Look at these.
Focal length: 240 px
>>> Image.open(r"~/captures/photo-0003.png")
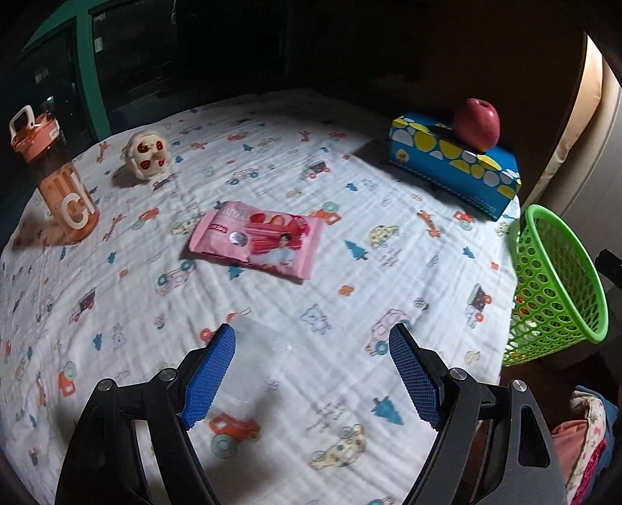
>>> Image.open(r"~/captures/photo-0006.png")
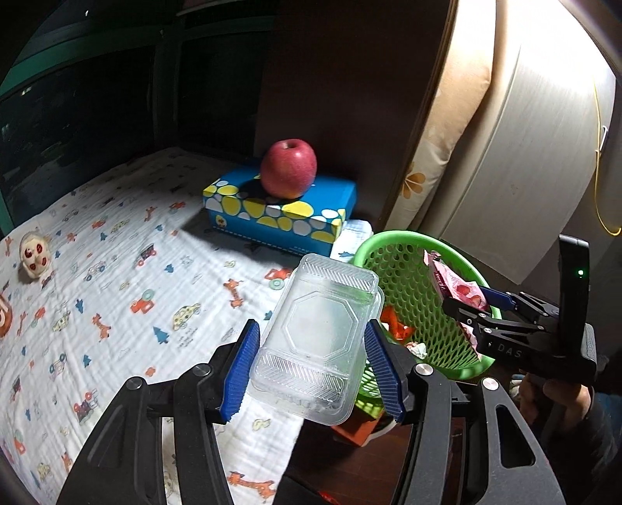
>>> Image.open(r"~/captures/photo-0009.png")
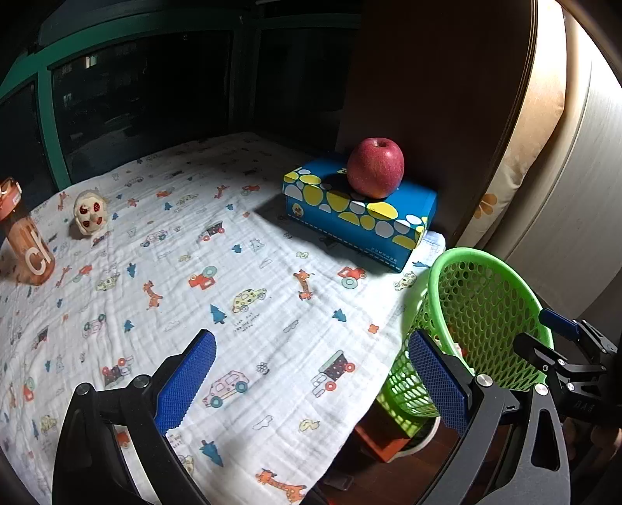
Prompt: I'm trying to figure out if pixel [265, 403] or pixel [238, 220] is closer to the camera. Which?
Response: pixel [265, 403]

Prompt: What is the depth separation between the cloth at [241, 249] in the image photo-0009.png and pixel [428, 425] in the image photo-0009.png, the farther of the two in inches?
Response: 3.7

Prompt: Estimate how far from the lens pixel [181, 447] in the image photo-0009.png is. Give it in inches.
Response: 6.2

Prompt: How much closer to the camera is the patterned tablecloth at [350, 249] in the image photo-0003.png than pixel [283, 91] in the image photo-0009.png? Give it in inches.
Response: 13.1

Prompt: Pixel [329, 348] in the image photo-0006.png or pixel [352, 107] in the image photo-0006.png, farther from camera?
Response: pixel [352, 107] in the image photo-0006.png

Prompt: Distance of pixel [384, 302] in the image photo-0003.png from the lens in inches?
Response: 8.6

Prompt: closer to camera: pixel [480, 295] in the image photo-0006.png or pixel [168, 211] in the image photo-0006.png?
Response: pixel [480, 295] in the image photo-0006.png

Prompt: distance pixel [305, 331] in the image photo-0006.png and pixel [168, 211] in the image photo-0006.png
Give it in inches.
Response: 17.1

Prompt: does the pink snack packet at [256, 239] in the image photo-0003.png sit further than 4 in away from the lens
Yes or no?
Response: yes

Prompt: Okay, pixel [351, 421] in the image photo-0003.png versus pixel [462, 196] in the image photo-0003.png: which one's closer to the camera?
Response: pixel [351, 421] in the image photo-0003.png

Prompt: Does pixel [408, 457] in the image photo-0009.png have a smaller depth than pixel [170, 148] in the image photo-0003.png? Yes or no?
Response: no

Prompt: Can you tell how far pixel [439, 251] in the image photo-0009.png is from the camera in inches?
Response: 14.8

